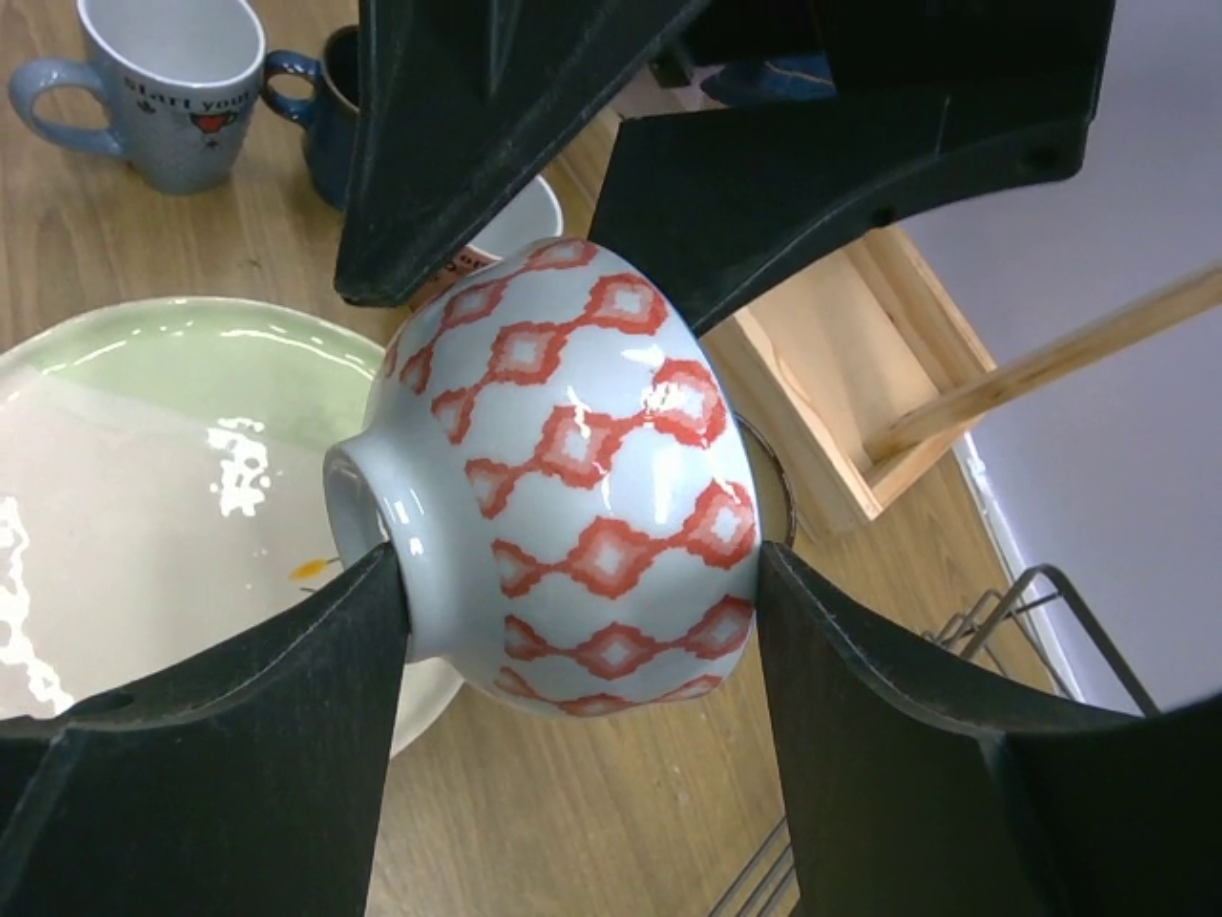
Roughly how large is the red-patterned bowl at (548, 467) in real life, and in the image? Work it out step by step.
Physical size ≈ 9.1 cm
Edge pixels: (445, 294), (642, 702)
Size in pixels = √((642 − 445)² + (702 − 294)²) = 453 px
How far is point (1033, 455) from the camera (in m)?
0.61
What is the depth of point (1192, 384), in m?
0.52
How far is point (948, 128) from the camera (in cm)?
14.4
